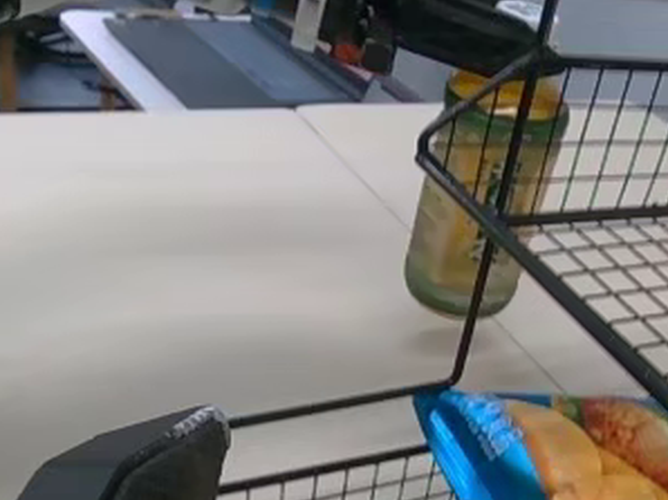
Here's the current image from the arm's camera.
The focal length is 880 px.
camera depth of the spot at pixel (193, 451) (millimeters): 92
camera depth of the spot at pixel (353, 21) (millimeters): 379
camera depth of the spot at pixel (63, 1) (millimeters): 358
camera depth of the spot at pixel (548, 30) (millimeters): 259
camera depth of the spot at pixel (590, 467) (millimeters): 284
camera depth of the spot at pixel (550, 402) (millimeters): 312
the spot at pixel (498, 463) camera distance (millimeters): 300
